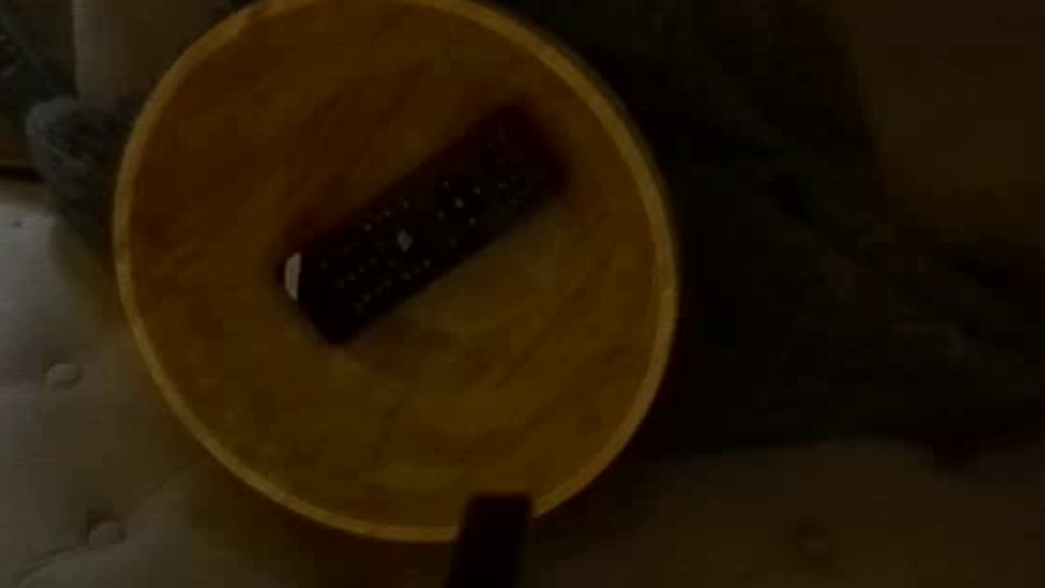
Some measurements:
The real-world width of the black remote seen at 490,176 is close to 5.4 cm.
